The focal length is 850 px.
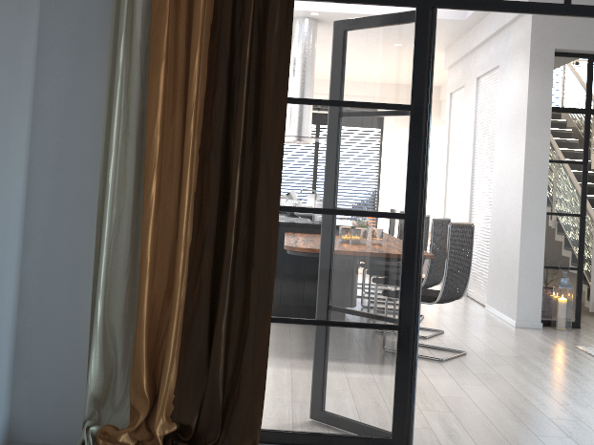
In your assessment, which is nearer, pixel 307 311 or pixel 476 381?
pixel 307 311

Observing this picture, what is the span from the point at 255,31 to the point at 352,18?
563mm

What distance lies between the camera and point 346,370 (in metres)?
4.04

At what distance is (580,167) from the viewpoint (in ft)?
27.5

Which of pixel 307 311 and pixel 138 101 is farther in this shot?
pixel 307 311

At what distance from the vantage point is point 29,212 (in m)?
3.77

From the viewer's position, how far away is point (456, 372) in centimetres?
595

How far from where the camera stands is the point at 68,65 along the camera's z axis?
3.74 m

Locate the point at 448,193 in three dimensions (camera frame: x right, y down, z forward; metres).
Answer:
(2.15, -0.42, 12.07)

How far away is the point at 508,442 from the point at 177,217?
204 centimetres

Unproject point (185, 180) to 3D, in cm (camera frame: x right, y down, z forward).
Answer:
(-48, -18, 363)

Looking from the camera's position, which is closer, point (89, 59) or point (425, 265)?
point (89, 59)

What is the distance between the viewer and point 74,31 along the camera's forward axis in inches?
147

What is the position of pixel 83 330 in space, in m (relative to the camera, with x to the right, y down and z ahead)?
(-0.95, 0.48, 3.80)

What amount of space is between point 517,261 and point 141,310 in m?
5.44

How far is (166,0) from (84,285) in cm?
131

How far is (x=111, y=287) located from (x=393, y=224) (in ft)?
4.37

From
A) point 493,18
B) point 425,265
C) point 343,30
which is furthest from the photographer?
point 425,265

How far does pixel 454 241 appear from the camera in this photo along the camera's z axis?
6.37m

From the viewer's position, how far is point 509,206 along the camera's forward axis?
866 cm

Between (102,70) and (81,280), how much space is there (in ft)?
3.10

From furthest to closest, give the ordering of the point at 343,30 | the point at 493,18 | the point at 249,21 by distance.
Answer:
the point at 493,18 > the point at 343,30 > the point at 249,21

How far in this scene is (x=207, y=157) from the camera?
3675 millimetres
